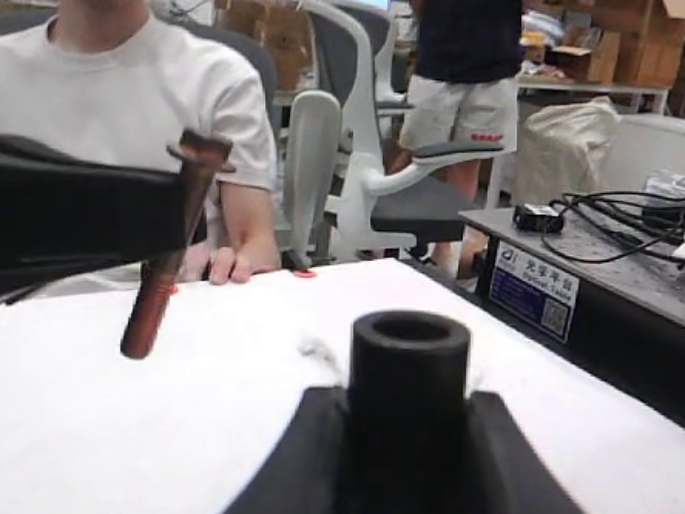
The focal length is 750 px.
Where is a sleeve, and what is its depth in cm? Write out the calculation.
Position in the image: (242, 122)
Opposite edges: (236, 77), (249, 186)
Apparent size = sqrt((249 - 236)^2 + (186 - 77)^2) = 110 px
Real size: about 13.5 cm
Distance from the camera = focal length * real size / apparent size = 750 * 13.5 / 110 = 92.0 cm
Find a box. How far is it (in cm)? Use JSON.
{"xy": [650, 13], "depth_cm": 346.7}
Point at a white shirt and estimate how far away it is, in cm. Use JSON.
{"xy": [111, 107], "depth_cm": 87.1}
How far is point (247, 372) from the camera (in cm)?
56.0
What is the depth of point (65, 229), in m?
0.208
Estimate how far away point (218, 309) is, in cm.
65.9
